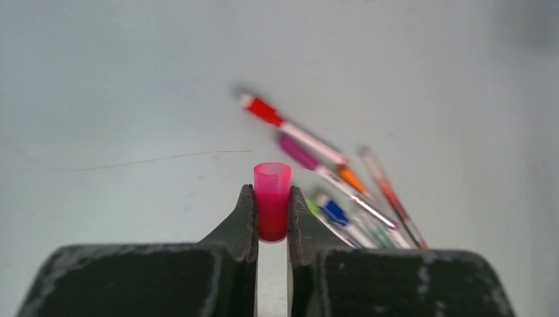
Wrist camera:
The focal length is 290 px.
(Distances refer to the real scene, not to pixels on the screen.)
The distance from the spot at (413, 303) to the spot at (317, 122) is 23.9 cm.
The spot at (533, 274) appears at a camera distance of 38.4 cm.
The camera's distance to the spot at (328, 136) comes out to 26.8 cm.
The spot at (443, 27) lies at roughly 31.5 cm from the camera.
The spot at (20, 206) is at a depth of 18.9 cm.
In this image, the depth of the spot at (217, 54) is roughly 23.0 cm.
